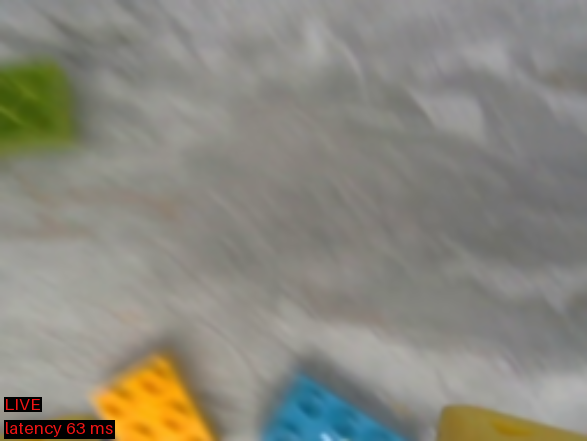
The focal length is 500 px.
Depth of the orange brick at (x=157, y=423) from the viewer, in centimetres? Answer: 18.1cm
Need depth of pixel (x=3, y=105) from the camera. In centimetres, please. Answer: 18.8cm
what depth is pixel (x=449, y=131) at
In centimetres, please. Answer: 22.7cm
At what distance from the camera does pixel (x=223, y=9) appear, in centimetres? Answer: 22.4cm
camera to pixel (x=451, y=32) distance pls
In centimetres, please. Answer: 23.3cm
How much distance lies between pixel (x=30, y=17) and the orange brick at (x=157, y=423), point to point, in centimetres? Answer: 18.2cm
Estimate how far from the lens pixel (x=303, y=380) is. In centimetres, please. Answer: 19.4cm
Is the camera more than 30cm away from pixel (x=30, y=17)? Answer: no
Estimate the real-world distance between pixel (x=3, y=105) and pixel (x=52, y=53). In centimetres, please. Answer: 3.9cm
